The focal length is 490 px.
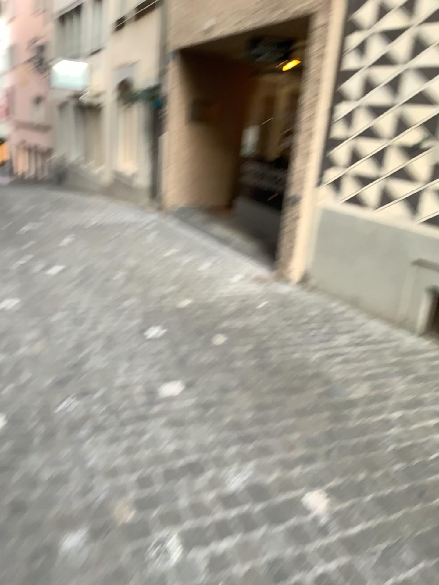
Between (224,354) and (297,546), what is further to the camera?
(224,354)

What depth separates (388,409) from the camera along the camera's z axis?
260 cm

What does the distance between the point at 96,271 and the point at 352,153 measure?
2574mm

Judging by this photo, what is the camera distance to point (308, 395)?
106 inches

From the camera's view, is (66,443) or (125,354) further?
(125,354)

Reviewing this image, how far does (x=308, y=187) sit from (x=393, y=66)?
3.90 ft

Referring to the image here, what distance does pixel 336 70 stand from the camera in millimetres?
4055

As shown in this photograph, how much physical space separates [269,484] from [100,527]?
0.67 metres

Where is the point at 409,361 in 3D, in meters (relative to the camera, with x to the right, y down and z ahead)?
(1.24, 0.46, 3.22)

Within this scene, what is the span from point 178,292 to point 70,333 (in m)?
1.21

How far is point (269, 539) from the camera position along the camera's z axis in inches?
67.2

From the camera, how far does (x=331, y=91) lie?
4125 millimetres

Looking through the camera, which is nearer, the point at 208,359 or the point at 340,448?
the point at 340,448

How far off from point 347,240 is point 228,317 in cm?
123

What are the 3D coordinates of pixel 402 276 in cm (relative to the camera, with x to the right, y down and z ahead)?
(135, -11, 362)

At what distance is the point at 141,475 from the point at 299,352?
1.56 meters

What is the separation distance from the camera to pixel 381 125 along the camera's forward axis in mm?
3721

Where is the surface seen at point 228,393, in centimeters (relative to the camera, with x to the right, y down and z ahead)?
(4, 56, 266)

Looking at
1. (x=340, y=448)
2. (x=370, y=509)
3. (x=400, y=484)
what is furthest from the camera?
(x=340, y=448)

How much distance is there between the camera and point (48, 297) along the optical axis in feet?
13.0

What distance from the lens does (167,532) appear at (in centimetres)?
172

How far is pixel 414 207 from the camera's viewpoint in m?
3.50

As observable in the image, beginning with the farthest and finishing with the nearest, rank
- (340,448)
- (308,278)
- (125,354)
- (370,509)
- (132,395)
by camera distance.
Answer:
(308,278)
(125,354)
(132,395)
(340,448)
(370,509)
